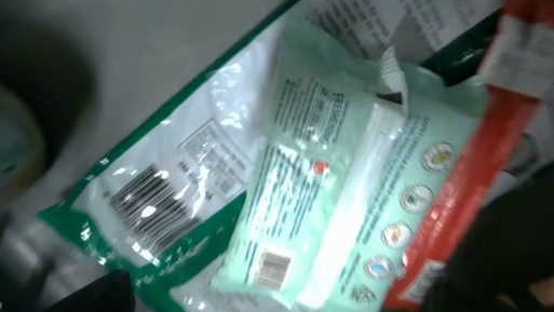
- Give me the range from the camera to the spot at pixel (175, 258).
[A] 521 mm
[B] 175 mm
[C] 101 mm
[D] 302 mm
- B
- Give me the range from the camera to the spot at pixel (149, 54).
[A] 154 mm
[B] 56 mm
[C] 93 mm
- A
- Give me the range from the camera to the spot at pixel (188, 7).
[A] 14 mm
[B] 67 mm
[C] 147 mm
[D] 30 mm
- C
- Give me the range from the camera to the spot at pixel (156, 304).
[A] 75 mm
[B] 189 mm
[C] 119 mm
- B
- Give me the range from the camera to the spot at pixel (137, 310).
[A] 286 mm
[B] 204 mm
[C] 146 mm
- B
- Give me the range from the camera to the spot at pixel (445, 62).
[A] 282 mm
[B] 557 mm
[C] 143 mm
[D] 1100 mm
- C
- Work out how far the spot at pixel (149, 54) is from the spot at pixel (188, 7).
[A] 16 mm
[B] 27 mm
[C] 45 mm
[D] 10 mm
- B
